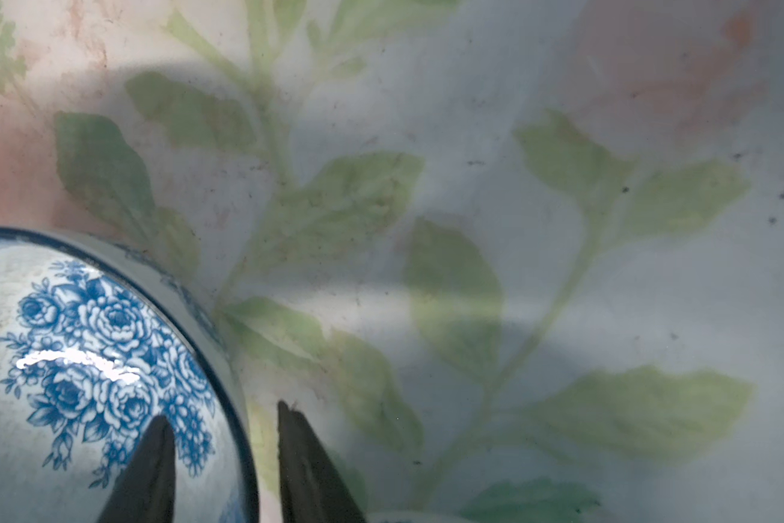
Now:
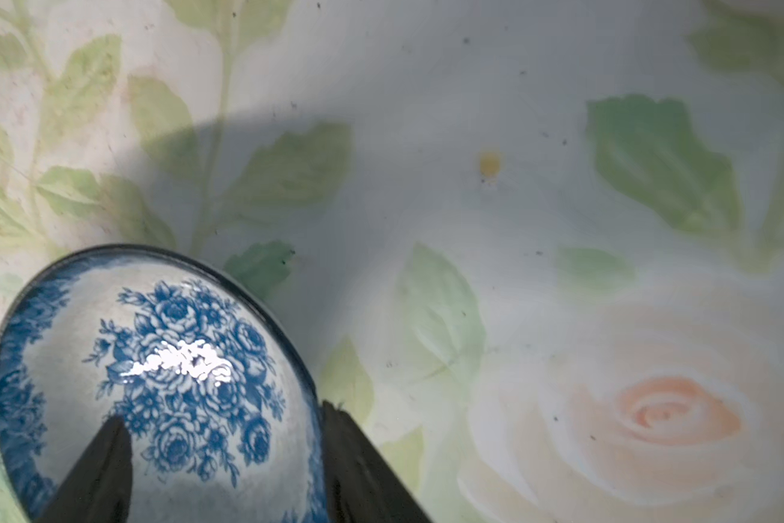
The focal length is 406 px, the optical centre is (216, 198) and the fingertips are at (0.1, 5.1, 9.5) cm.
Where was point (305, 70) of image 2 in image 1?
[712, 298]
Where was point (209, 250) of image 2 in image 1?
[471, 465]
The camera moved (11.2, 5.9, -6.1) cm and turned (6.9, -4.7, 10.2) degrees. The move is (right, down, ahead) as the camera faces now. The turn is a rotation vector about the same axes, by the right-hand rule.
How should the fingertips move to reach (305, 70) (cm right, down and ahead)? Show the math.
Match in image 1: (712, 298)
Lens distortion: small
With the camera's turn undone = (712, 298) rotated by (-6.9, 4.7, -10.2) degrees = (836, 259)
Disparity in x = 836 − 305 = 531 px
Pixels from centre = 836 − 216 = 620 px
Depth = (focal length × move right − pixels from centre × move ahead) / disparity = (406 × 11.2 − 620 × (-6.1)) / 531 = (4547.2 − (-3782)) / 531 = 8329.2 / 531 = 15.7 cm
Right of the camera ≈ 3.4 cm
Down from the camera ≈ -4.6 cm
From the fingertips = (right, down, depth) − fingertips = (3.4, -4.6, 15.7) − (0.1, 5.1, 9.5) = (3.3, -9.7, 6.2) cm
If I closed now, would that point be between the fingertips? no
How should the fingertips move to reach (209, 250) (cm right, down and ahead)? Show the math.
Match in image 1: (471, 465)
Lens distortion: small
With the camera's turn undone = (471, 465) rotated by (-6.9, 4.7, -10.2) degrees = (603, 500)
Disparity in x = 603 − 209 = 394 px
Pixels from centre = 603 − 216 = 387 px
Depth = (focal length × move right − pixels from centre × move ahead) / disparity = (406 × 11.2 − 387 × (-6.1)) / 394 = (4547.2 − (-2360.7)) / 394 = 6907.9 / 394 = 17.5 cm
Right of the camera = (x − centre x) × depth / focal length = (209 − 216) × 17.5 / 406 = -0.3 cm
Down from the camera = (y − centre y) × depth / focal length = (250 − 198) × 17.5 / 406 = 2.2 cm
From the fingertips = (right, down, depth) − fingertips = (-0.3, 2.2, 17.5) − (0.1, 5.1, 9.5) = (-0.4, -2.9, 8.0) cm
If I closed now, would that point be between the fingertips? no
